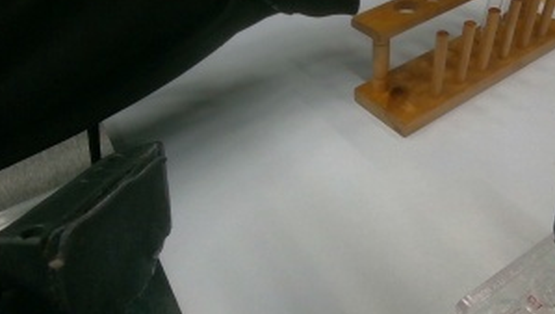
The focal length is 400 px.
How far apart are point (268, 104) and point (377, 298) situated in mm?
214

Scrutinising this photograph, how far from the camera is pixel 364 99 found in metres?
0.350

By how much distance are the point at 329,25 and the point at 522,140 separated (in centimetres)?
27.1

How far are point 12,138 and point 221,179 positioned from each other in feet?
0.450

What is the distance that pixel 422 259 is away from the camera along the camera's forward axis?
9.70 inches

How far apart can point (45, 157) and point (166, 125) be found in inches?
48.66

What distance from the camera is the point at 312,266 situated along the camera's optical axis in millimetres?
257

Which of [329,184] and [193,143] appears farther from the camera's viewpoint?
[193,143]

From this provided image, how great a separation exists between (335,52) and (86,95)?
0.854ft

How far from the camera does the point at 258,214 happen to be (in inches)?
11.61

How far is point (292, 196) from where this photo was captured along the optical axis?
30.2 centimetres

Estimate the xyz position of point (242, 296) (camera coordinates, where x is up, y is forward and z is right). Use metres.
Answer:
(-0.084, 0.252, -0.020)

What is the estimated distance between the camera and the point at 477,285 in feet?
0.751

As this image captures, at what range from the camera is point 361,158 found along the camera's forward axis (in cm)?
31.7

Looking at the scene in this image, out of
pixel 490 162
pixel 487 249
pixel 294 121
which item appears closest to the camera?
pixel 487 249

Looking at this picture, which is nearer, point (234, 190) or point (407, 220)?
point (407, 220)

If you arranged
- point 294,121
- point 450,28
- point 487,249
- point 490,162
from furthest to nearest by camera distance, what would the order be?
1. point 450,28
2. point 294,121
3. point 490,162
4. point 487,249

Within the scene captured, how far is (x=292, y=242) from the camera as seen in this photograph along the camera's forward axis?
273 mm

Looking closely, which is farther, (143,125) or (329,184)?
(143,125)

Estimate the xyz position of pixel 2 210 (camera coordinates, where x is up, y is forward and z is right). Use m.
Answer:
(-0.157, 1.290, -0.805)

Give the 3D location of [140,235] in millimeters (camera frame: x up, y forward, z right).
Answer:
(-14, 79, -25)

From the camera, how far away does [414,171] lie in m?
0.297

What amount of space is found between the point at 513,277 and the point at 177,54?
9.64 inches
